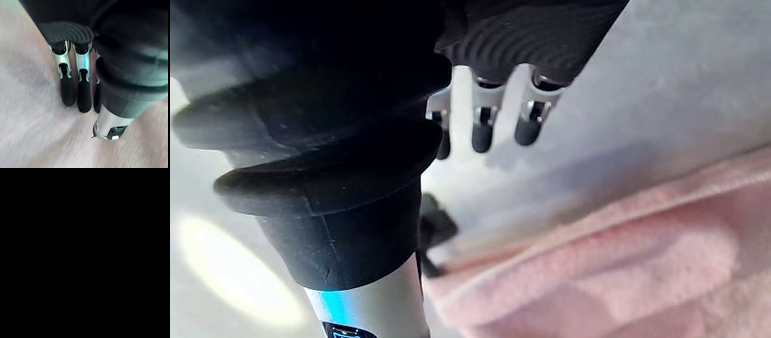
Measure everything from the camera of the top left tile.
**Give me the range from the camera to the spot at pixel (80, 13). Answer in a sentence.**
Measured from the camera, the spot at pixel (80, 13) is 2.3 in away.

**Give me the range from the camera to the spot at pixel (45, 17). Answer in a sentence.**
Measured from the camera, the spot at pixel (45, 17) is 2.8 in away.

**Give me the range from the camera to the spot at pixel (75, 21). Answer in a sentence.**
Measured from the camera, the spot at pixel (75, 21) is 2.7 in away.

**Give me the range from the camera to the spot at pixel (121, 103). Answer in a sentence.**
Measured from the camera, the spot at pixel (121, 103) is 2.7 in away.

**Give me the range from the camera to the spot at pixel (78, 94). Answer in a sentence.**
Measured from the camera, the spot at pixel (78, 94) is 5.7 in away.

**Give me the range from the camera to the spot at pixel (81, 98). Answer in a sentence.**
Measured from the camera, the spot at pixel (81, 98) is 5.6 in away.

